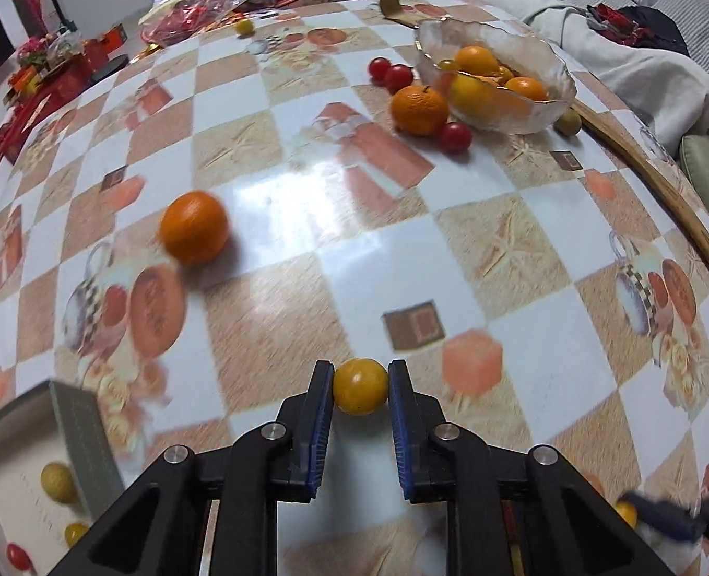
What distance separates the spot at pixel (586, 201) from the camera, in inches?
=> Approx. 6.8 in
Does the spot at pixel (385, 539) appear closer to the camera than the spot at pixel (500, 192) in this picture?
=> Yes
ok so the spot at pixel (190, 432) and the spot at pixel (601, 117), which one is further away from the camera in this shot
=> The spot at pixel (601, 117)
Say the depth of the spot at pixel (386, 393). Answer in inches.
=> Approx. 4.4 in
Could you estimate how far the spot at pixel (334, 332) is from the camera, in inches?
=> Approx. 5.7 in
